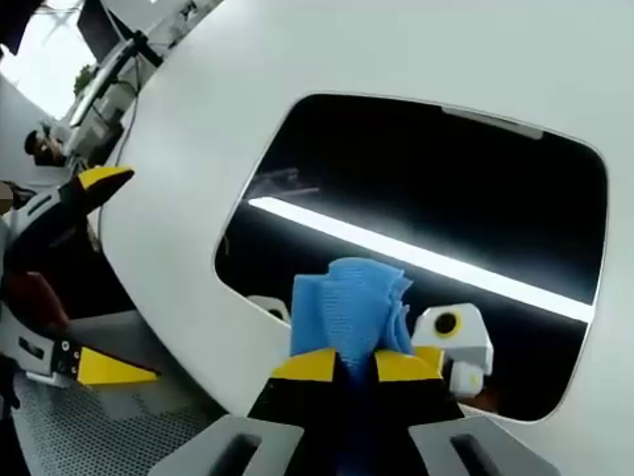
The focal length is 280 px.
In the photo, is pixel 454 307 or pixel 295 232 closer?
pixel 454 307

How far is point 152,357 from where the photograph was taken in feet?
0.644

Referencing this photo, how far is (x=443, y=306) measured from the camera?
122 mm

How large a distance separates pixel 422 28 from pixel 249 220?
0.234 m

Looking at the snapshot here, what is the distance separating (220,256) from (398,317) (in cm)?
13.4

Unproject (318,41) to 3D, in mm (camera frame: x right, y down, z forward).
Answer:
(-3, -210, 245)

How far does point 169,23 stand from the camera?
307.9 centimetres

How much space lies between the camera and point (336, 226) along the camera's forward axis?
0.528 ft

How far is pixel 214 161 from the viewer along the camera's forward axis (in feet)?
0.798

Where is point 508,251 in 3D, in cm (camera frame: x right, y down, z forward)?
(9.4, 0.7, 11.4)

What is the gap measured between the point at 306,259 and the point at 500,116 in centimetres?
15.2

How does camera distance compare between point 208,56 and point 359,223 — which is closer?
point 359,223

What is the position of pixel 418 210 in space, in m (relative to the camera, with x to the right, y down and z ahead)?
(0.054, -0.015, 0.142)

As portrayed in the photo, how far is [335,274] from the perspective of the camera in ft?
0.404

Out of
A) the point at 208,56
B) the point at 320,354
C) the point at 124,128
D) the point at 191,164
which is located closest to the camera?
the point at 320,354

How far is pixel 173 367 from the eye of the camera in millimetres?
192

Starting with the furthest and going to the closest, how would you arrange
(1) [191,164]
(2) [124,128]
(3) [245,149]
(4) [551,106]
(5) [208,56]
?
(2) [124,128], (5) [208,56], (1) [191,164], (3) [245,149], (4) [551,106]

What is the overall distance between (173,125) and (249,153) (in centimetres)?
18.7

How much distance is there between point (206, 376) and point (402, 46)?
311 mm

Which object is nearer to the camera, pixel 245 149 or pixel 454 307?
pixel 454 307

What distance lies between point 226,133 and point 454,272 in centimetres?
23.4

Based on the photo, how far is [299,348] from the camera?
125 mm

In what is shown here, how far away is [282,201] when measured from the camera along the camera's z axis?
7.24 inches
